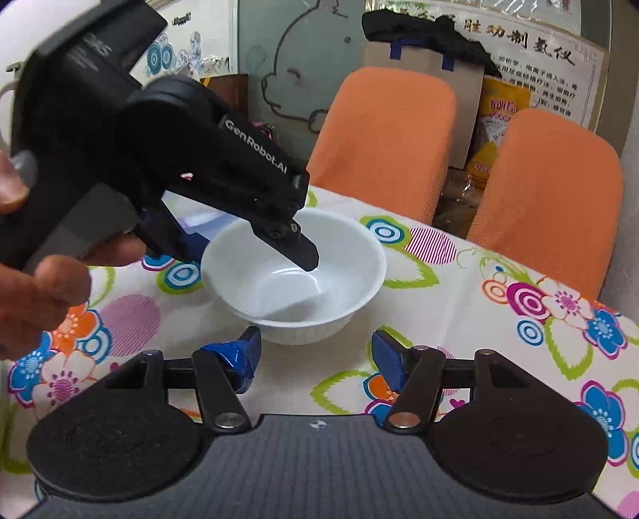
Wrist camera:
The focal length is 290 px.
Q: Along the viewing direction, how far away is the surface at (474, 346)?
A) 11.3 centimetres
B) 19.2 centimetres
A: B) 19.2 centimetres
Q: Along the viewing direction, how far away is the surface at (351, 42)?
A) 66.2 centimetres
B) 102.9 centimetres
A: B) 102.9 centimetres
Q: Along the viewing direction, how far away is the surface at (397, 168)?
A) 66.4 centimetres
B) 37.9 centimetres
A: A) 66.4 centimetres
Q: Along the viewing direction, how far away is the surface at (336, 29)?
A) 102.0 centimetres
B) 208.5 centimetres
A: A) 102.0 centimetres
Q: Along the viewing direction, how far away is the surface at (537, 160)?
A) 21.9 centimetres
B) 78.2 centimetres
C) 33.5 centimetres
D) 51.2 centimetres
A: D) 51.2 centimetres
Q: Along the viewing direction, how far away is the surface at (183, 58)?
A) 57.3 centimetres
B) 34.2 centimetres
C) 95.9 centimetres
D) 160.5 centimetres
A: D) 160.5 centimetres
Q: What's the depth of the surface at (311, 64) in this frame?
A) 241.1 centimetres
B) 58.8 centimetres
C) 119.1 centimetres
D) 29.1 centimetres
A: C) 119.1 centimetres
